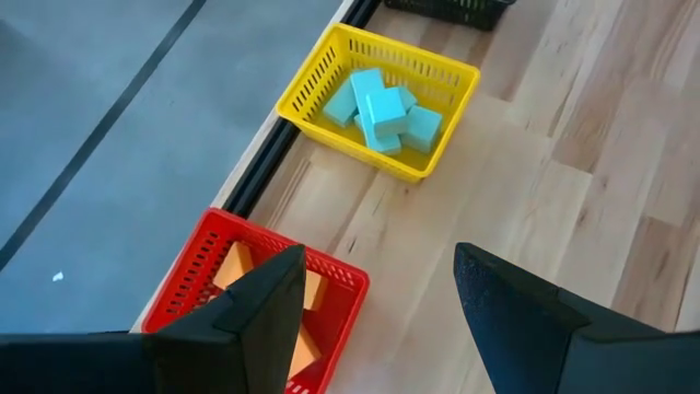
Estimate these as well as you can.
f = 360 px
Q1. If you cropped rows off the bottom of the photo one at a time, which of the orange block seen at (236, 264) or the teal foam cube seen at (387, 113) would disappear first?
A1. The orange block

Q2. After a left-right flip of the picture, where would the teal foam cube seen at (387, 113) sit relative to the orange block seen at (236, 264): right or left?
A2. Left

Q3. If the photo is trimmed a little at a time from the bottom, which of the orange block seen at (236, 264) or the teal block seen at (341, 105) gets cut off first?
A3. The orange block

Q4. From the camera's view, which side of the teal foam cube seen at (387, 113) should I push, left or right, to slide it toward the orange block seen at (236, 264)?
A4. Right

